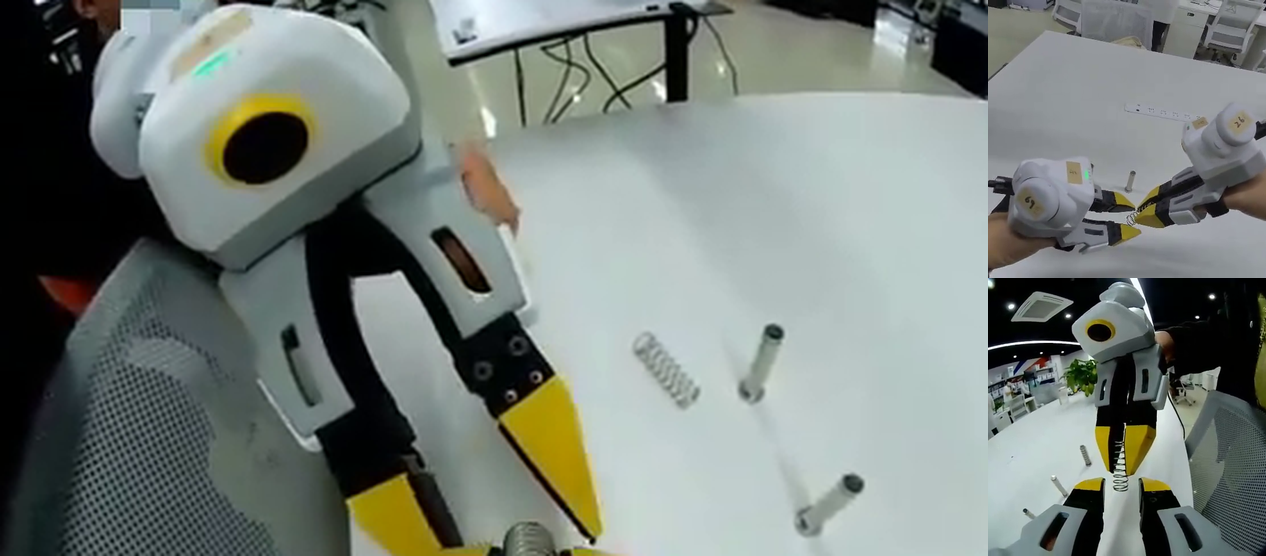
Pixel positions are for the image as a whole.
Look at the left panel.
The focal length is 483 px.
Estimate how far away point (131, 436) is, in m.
0.176
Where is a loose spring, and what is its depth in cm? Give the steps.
Pixel: (665, 367)
Endpoints: (638, 338), (694, 403)
Span in the image = sqrt((694 - 638)^2 + (403 - 338)^2) = 86 px
Actual span ≈ 5.3 cm
Depth = focal length * actual span / span in the image = 483 * 5.3 / 86 = 29.8 cm
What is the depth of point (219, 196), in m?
0.102
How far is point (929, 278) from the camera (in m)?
0.293
